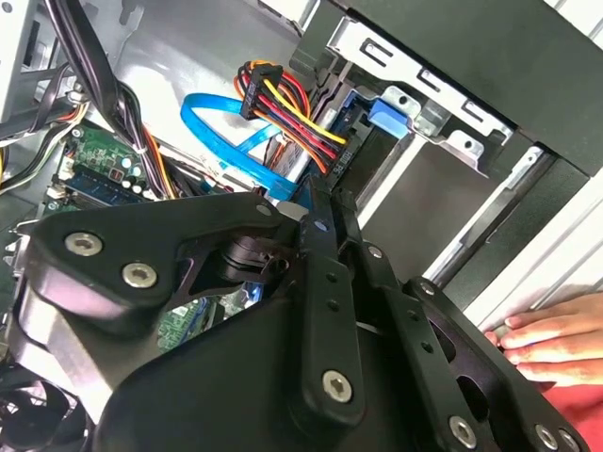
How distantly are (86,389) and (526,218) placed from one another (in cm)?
17.0

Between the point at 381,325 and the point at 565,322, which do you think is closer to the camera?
the point at 381,325

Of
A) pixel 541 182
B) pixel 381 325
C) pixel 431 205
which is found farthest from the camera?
pixel 431 205

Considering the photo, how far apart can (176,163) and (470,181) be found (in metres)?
0.193

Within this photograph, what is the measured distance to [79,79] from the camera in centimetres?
20.5

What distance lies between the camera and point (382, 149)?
168mm

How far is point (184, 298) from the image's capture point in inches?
4.15

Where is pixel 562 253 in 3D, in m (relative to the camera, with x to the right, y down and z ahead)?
(0.270, 0.031, 0.380)

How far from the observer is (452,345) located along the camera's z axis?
0.109 m

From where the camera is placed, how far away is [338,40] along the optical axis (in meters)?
0.134

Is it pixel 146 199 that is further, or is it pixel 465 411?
pixel 146 199

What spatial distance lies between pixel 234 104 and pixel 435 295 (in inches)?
5.07

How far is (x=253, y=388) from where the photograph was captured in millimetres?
67

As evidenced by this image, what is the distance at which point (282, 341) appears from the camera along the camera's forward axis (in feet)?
0.262

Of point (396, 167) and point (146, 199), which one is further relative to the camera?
point (146, 199)

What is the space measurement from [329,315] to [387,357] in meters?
0.020

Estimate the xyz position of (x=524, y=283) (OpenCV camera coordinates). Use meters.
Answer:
(0.240, 0.065, 0.396)

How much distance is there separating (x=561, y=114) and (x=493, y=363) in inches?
4.06

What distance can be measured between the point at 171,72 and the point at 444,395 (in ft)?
0.980

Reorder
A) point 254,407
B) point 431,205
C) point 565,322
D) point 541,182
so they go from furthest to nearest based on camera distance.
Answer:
point 565,322 > point 431,205 > point 541,182 > point 254,407

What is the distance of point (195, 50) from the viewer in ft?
0.943

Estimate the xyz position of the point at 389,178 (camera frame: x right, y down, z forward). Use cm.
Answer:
(4.1, -2.1, 17.3)

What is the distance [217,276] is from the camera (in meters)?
0.114
